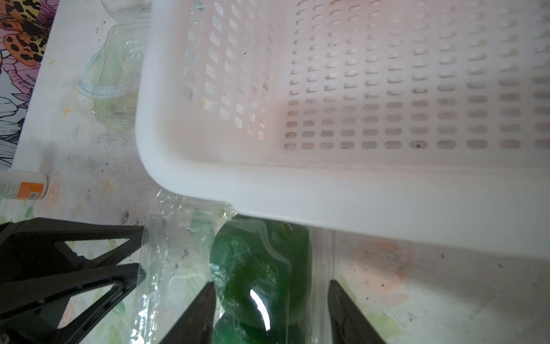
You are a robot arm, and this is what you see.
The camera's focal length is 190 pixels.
**sideways + vertical offset from gripper axis to the container @ column 358, row 116
In centimeters, please.**
7.1 cm right / 6.0 cm up

**How much does the wrist need to advance for the fingertips to be even with the container @ column 358, row 116? In centimeters, please.**
Roughly 10.0 cm

